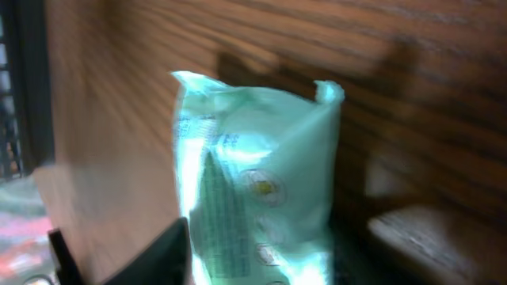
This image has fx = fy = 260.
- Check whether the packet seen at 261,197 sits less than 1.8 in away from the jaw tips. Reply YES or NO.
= YES
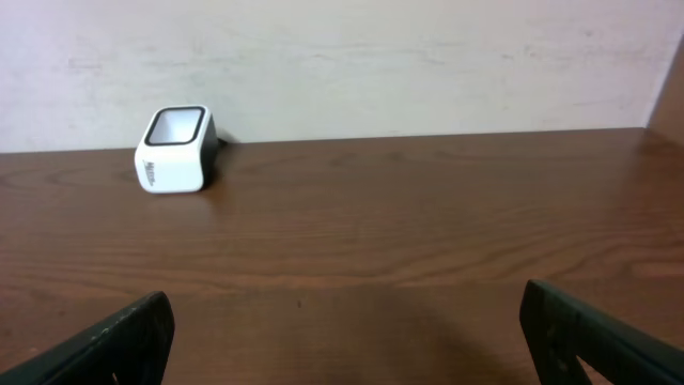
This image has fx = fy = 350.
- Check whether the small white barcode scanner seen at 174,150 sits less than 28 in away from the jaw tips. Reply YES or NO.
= YES
